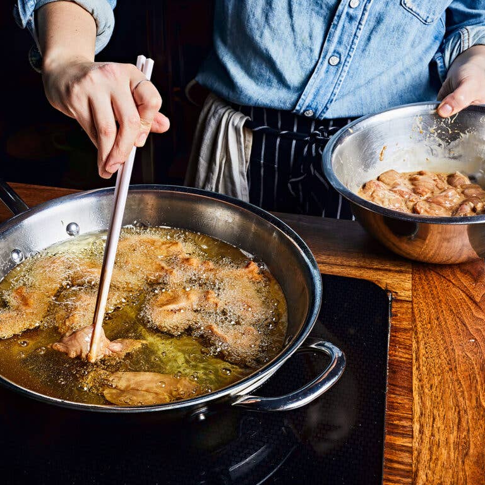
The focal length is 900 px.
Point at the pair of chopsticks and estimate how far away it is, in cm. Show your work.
Pixel: (113, 232)
Endpoints: (91, 360), (145, 58)
Span in pixels = sqrt((145 - 91)^2 + (360 - 58)^2) = 307 px
Real span ≈ 26.3 cm
Distance = focal length * real span / span in pixels = 900 * 26.3 / 307 = 77.1 cm
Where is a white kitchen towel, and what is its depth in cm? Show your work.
Pixel: (220, 151)
Endpoints: (217, 96), (221, 192)
Span in pixels = sqrt((221 - 217)^2 + (192 - 96)^2) = 96 px
Real span ≈ 12.3 cm
Distance = focal length * real span / span in pixels = 900 * 12.3 / 96 = 115.3 cm
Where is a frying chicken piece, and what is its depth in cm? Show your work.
Pixel: (139, 386)
Endpoints: (84, 383), (197, 391)
Span in pixels = sqrt((197 - 84)^2 + (391 - 383)^2) = 113 px
Real span ≈ 9.5 cm
Distance = focal length * real span / span in pixels = 900 * 9.5 / 113 = 75.7 cm
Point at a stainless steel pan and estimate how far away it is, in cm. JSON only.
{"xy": [150, 213], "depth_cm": 94.0}
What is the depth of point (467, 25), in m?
1.068
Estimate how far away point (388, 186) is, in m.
0.992
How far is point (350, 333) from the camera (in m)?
0.835
